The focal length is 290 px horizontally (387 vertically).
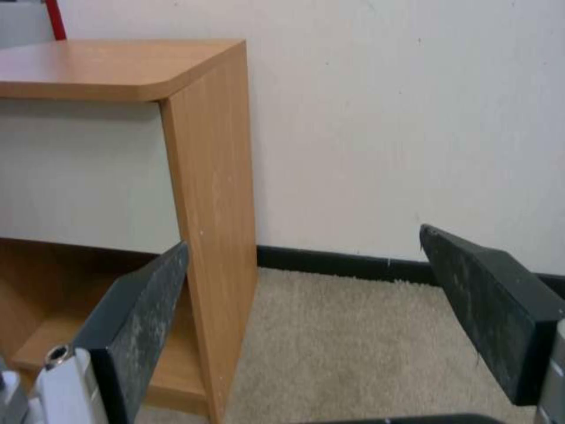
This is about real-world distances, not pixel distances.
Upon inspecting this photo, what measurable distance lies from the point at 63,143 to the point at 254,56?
0.387m

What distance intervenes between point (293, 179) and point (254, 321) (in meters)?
0.273

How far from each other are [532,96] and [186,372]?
0.788 metres

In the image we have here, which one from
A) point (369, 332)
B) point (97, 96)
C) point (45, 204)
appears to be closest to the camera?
point (97, 96)

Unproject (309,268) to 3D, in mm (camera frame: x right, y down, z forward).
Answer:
(74, 115, 806)

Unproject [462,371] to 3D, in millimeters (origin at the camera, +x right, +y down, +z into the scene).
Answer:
(379, 250, 602)

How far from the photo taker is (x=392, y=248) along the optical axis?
761 mm

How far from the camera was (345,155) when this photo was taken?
67.5 cm

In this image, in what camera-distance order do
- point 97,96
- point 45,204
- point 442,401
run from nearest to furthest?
point 97,96 → point 45,204 → point 442,401

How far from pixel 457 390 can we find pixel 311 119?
0.519 meters

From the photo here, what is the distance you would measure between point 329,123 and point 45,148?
0.505 m

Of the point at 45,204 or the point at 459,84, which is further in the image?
the point at 459,84

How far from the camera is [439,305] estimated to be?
73.1cm

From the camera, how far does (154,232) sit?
1.205ft

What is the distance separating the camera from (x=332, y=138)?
0.663 m

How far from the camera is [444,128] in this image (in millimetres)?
626

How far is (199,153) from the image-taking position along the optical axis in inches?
14.64

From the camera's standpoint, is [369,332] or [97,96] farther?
[369,332]

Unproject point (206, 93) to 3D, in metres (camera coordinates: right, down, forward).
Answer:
(-0.103, -0.119, 0.383)

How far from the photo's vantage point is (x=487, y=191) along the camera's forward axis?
26.40 inches

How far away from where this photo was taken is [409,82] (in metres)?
0.598

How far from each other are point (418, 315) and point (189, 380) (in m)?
0.539

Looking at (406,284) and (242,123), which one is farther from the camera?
(406,284)
